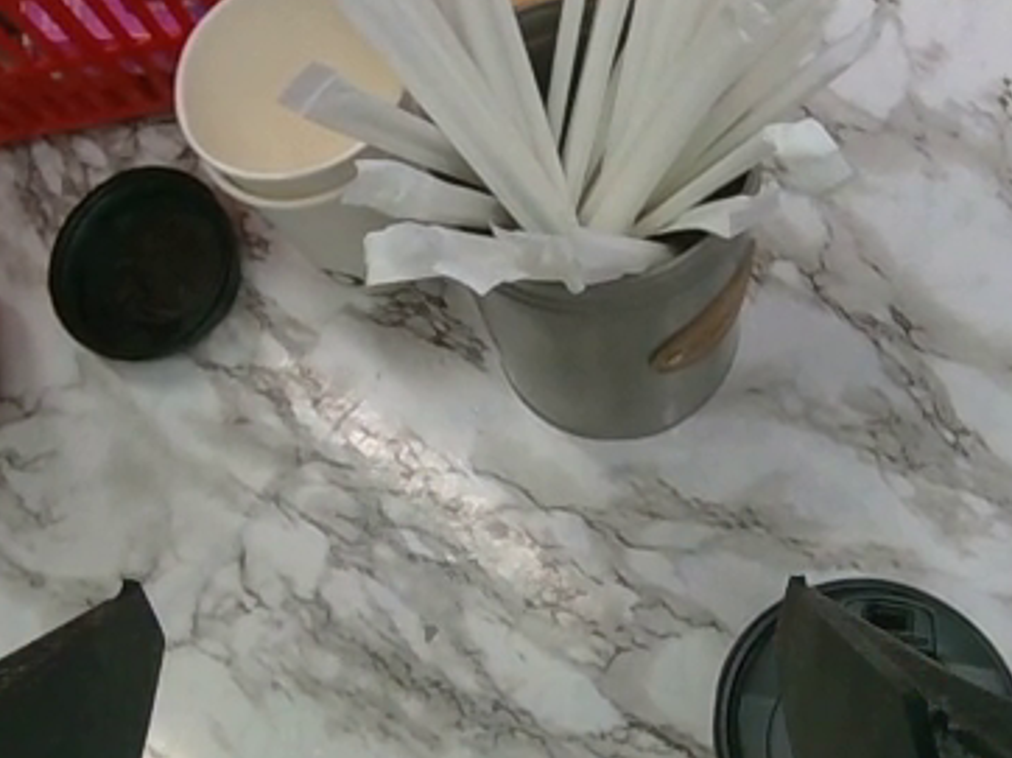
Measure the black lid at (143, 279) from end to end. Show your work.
Real size: about 9.2 cm
Endpoints: (143, 169), (143, 359)
Size in the image = 359 - 169 = 190 px
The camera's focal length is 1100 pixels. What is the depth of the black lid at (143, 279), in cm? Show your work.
Distance = focal length * real size / size in the image = 1100 * 9.2 / 190 = 53.3 cm
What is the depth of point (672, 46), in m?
0.330
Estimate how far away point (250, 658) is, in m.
0.473
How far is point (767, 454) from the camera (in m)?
0.460
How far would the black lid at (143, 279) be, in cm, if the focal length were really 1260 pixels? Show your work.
Distance = focal length * real size / size in the image = 1260 * 9.2 / 190 = 61.0 cm
